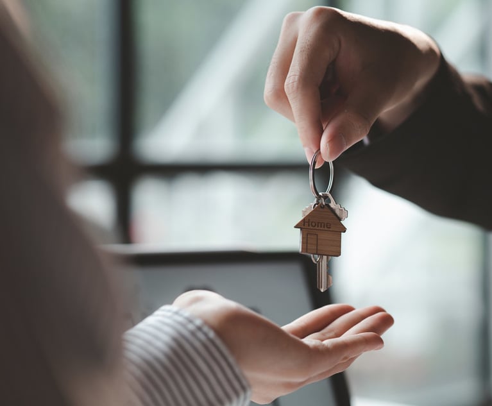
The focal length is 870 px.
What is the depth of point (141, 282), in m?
0.72
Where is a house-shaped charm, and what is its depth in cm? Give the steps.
Location: (321, 232)
Edge pixels: (317, 204), (323, 254)
Size in the image = sqrt((323 - 317)**2 + (254 - 204)**2) = 50 px
True size ~ 3.5 cm
Distance from the camera = focal length * true size / size in the image = 870 * 3.5 / 50 = 60.9 cm
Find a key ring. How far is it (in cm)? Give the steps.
Location: (312, 179)
Edge pixels: (316, 151), (322, 201)
Size in the image = sqrt((322 - 316)**2 + (201 - 151)**2) = 50 px
True size ~ 3.6 cm
Distance from the camera = focal length * true size / size in the image = 870 * 3.6 / 50 = 62.6 cm
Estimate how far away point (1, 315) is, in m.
0.40
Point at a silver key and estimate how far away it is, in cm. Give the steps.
Location: (322, 273)
Edge pixels: (322, 255), (323, 291)
Size in the image = sqrt((323 - 322)**2 + (291 - 255)**2) = 36 px
True size ~ 2.5 cm
Distance from the camera = focal length * true size / size in the image = 870 * 2.5 / 36 = 60.4 cm
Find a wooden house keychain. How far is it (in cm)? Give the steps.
Location: (321, 228)
Edge pixels: (319, 149), (322, 290)
Size in the image = sqrt((322 - 319)**2 + (290 - 149)**2) = 141 px
True size ~ 9.7 cm
Distance from the camera = focal length * true size / size in the image = 870 * 9.7 / 141 = 59.9 cm
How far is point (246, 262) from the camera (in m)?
0.73
